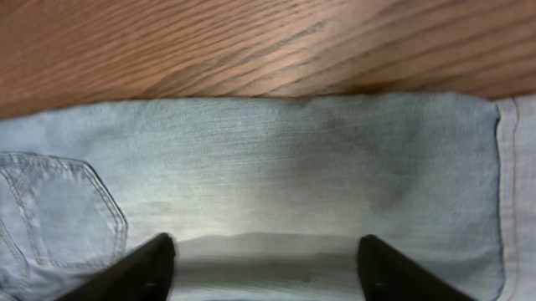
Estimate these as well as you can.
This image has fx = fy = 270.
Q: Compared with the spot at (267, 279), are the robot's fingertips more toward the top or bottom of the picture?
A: top
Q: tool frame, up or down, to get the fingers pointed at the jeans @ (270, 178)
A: down
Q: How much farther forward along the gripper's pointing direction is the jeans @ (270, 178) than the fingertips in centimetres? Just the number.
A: 10.8
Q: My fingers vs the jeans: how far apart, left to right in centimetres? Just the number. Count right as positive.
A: 0.3
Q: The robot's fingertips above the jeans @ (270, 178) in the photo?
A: no
